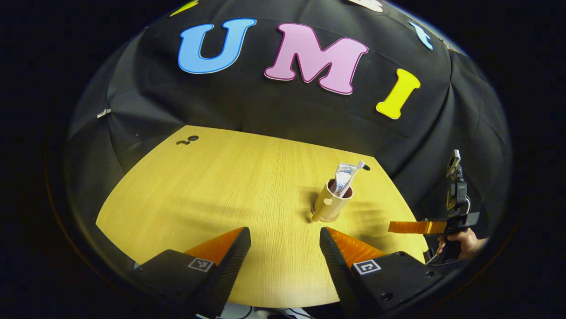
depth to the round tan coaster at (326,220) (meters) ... 0.370
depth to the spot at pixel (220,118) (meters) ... 0.649
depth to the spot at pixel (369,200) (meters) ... 0.474
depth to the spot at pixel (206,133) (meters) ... 0.665
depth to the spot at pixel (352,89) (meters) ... 0.510
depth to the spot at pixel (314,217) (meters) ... 0.347
